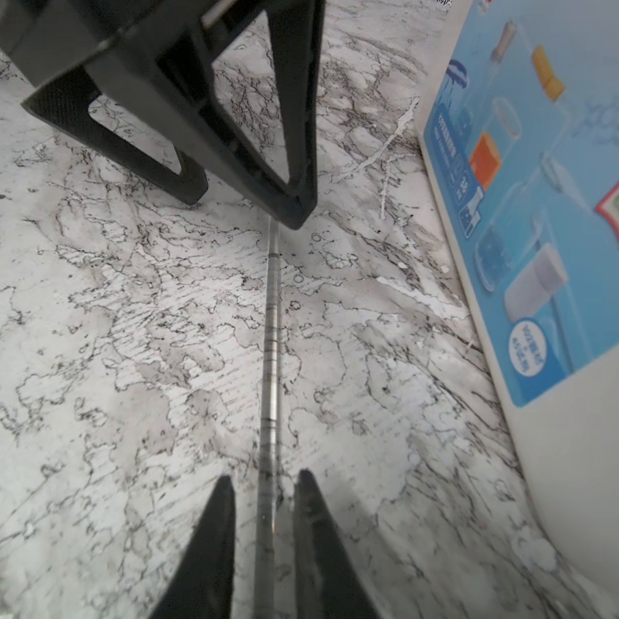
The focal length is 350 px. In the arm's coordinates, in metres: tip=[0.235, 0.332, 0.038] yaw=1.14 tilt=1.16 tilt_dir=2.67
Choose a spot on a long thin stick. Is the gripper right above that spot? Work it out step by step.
Long thin stick: at (264, 587)
Spot straight below the gripper: (248, 514)
Error right in the picture: about 0.005 m
Error up in the picture: about -0.018 m
Picture right, in the arm's axes = (cos(yaw), sin(yaw)) = (cos(1.14), sin(1.14)) = (0.418, 0.909)
Picture up, in the arm's axes = (-sin(yaw), cos(yaw)) = (-0.909, 0.418)
Move = error right * picture right + error up * picture up = 0.005 * (0.418, 0.909) + (-0.018) * (-0.909, 0.418) = (0.018, -0.003) m
Goal = tip + move = (0.235, 0.332) + (0.018, -0.003) = (0.253, 0.329) m
Length of the move = sqrt(0.018^2 + (-0.003)^2) = 0.018 m
Lined up (within 0.02 m)? 0.018 < 0.02, so yes
